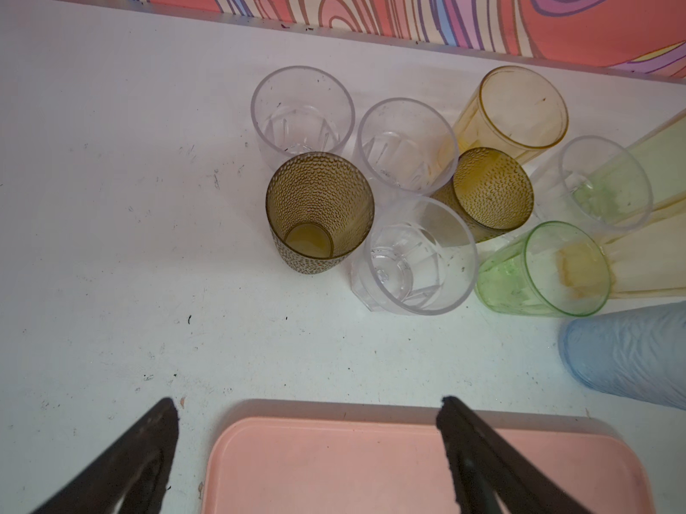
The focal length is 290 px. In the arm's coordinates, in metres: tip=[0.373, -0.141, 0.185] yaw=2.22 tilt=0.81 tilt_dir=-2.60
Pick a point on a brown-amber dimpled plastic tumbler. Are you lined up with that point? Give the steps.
Brown-amber dimpled plastic tumbler: pixel (487, 191)
Where the gripper would land, going straight down: (282, 381)
Gap right in the image ≈ 0.166 m
Gap up in the image ≈ 0.143 m
Image right, in the arm's axes = (cos(yaw), sin(yaw)) = (cos(2.22), sin(2.22)) = (-0.605, 0.797)
Image up, in the arm's axes = (-sin(yaw), cos(yaw)) = (-0.797, -0.605)
Move = gap right × image right + gap up × image up = 0.166 × (-0.605, 0.797) + 0.143 × (-0.797, -0.605) = (-0.214, 0.046) m
New position = tip + move = (0.373, -0.141) + (-0.214, 0.046) = (0.159, -0.095) m
Distance to move = √((-0.214)² + 0.046²) = 0.219 m
Lined up (within 0.02 m)? 0.219 ≥ 0.02, so no
